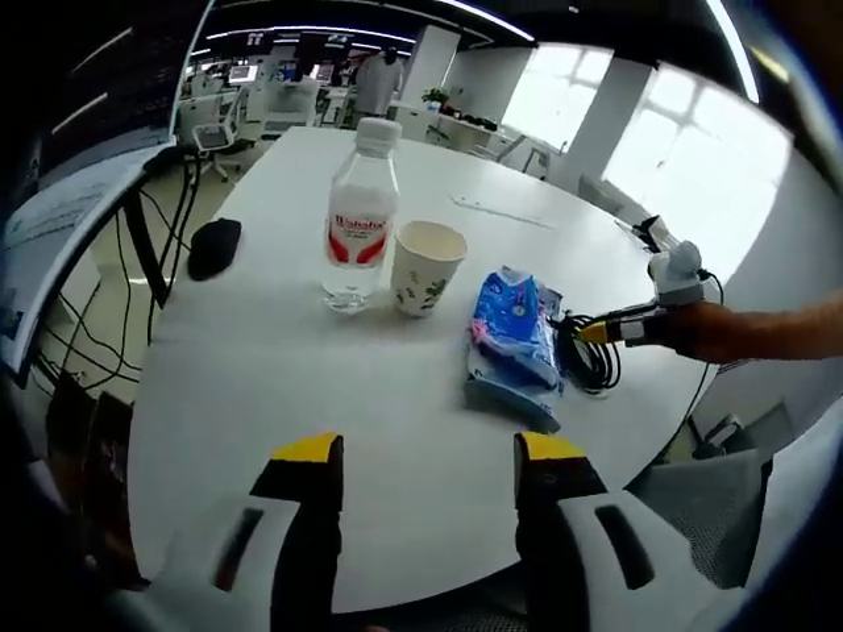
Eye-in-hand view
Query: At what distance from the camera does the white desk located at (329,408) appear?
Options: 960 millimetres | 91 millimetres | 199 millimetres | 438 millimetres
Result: 199 millimetres
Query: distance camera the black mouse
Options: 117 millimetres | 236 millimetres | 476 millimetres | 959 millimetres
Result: 236 millimetres
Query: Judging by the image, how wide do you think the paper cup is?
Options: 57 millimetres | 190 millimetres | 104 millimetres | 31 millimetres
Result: 57 millimetres
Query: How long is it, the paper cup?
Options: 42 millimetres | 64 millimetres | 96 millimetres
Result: 96 millimetres
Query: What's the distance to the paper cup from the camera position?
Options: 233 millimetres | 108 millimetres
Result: 233 millimetres
